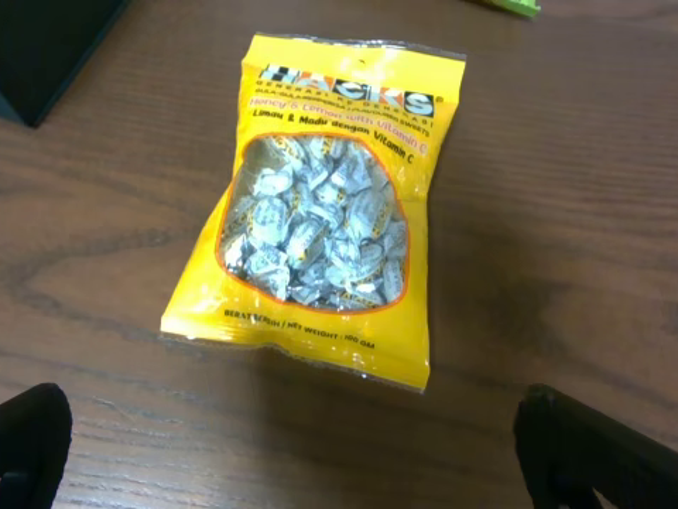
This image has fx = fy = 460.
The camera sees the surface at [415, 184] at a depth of 8 in.
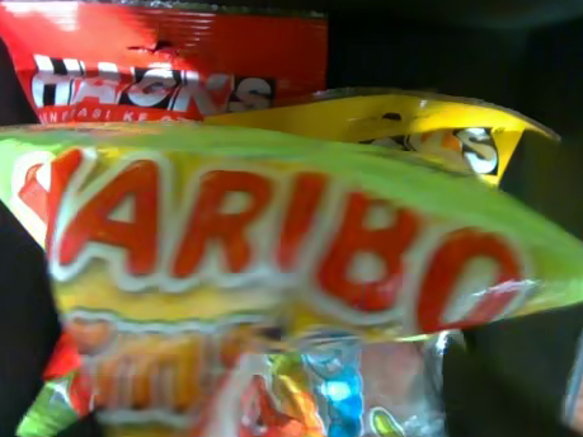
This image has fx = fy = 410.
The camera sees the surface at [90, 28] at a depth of 5 in.
